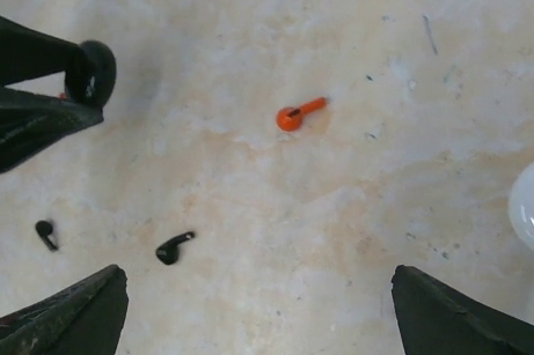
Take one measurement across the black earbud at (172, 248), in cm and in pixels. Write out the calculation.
Physical size ≈ 3.0 cm
Edges: (160, 261), (190, 231)
Size in pixels = sqrt((190 - 160)^2 + (261 - 231)^2) = 42 px
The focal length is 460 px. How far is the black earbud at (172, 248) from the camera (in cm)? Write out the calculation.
Depth = focal length * physical size / size in pixels = 460 * 3.0 / 42 = 32.9 cm
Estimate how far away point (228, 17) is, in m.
0.322
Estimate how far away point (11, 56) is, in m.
0.294
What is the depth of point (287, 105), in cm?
28.9
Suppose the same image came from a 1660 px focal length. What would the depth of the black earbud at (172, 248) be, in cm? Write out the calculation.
Depth = focal length * physical size / size in pixels = 1660 * 3.0 / 42 = 118.6 cm
